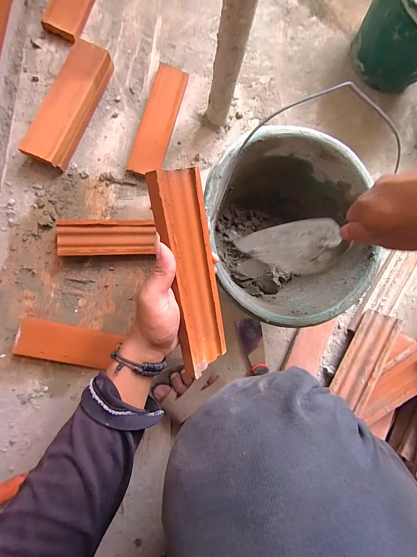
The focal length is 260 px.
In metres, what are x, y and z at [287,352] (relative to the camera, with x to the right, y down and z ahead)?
(0.156, 0.146, 0.519)

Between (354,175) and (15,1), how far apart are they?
26.98 inches

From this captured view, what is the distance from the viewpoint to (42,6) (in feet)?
1.563

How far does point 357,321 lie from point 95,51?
2.275ft

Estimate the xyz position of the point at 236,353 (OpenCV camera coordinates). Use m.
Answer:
(0.053, 0.146, 0.508)

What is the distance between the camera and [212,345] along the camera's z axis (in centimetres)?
32.9

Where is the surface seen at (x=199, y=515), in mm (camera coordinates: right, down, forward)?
(-3, 94, 105)

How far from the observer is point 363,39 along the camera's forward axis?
53.5 cm

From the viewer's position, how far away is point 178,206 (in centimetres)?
26.5

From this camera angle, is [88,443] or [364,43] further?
[364,43]

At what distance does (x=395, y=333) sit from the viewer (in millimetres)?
487

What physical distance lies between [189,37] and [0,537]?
773 mm

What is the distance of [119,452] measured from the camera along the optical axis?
9.63 inches

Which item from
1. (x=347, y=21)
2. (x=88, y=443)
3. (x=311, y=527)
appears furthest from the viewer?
(x=347, y=21)

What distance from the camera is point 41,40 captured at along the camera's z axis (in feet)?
1.543

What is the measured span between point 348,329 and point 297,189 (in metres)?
0.302

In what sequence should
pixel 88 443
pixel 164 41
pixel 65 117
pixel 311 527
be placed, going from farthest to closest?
pixel 164 41 > pixel 65 117 > pixel 88 443 > pixel 311 527

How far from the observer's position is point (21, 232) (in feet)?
1.474

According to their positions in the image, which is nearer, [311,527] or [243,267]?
[311,527]

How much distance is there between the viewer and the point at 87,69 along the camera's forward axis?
439mm

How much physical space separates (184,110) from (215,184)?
11.39 inches

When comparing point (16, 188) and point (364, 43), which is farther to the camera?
point (364, 43)

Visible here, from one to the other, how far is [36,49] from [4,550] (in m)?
0.697
